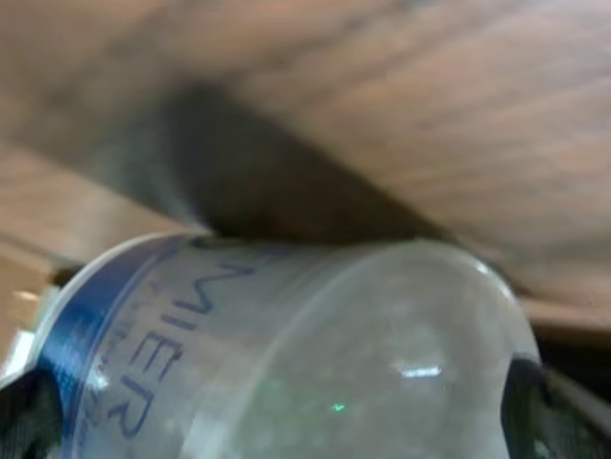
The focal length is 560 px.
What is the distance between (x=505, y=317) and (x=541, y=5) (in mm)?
73

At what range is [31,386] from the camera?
3.22 inches

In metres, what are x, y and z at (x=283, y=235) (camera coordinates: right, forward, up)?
(-0.005, 0.120, -0.001)

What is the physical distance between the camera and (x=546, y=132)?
48mm

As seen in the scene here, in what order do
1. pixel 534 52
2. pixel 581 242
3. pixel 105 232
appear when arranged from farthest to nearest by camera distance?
pixel 105 232
pixel 581 242
pixel 534 52

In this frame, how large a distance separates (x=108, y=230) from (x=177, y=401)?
137 mm

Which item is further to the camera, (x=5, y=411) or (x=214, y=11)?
(x=5, y=411)

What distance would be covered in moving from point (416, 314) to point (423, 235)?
0.040 ft

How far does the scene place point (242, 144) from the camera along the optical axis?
75mm

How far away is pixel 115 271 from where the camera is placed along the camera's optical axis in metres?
0.106

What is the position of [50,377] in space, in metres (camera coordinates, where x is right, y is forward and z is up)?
(-0.041, 0.088, -0.024)

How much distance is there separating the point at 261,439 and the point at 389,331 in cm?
2.4

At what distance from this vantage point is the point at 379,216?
0.282ft

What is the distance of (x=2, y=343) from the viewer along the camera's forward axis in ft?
2.884

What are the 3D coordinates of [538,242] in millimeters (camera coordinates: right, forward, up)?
(30, 74, -2)

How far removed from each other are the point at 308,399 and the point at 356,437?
1.2 cm

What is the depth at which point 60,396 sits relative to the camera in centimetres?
9.6

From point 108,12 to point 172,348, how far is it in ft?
0.168

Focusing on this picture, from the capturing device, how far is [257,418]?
74mm

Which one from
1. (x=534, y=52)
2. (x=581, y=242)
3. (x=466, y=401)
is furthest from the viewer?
(x=466, y=401)

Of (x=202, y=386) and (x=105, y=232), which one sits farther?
(x=105, y=232)

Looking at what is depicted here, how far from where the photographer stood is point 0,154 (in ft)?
0.442

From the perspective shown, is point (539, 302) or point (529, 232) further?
point (539, 302)
